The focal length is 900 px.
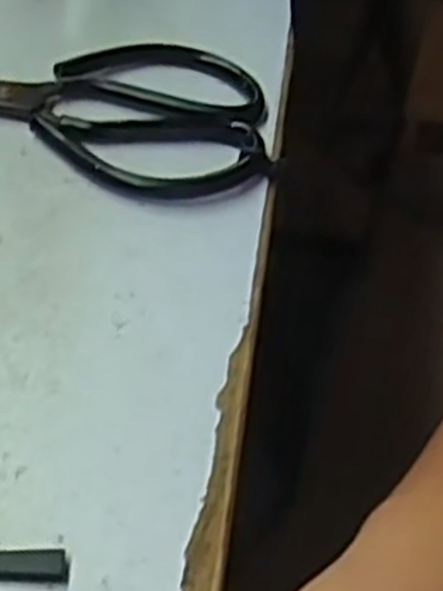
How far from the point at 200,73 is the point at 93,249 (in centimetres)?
12.1

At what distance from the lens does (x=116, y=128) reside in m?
0.394

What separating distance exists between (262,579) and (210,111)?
0.483 meters

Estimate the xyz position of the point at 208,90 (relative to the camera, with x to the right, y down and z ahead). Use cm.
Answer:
(-0.6, -9.7, 41.8)

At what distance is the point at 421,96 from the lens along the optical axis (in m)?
1.077

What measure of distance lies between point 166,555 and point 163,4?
29.5 cm

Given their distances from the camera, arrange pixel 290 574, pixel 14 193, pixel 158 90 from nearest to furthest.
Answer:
pixel 14 193 < pixel 158 90 < pixel 290 574

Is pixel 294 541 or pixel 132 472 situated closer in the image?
pixel 132 472

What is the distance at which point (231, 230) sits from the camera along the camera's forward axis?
0.378 metres

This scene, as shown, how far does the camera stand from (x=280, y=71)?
17.07 inches

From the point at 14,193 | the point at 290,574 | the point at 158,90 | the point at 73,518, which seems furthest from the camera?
the point at 290,574

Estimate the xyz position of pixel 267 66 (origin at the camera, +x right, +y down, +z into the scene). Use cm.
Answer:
(2.3, -11.2, 43.2)

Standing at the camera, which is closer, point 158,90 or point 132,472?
point 132,472

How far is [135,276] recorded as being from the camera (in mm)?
352

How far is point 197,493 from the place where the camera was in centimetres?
30.1

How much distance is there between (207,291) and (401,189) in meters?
0.969

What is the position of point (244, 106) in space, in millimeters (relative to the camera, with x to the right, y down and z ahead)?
(10, -87, 408)

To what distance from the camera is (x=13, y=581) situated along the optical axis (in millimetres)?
276

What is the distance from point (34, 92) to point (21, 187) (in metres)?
0.054

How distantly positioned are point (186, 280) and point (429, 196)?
3.242 feet

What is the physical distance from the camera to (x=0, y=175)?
37.7 cm

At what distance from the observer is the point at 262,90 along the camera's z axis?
425mm

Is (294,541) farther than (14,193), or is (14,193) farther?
(294,541)
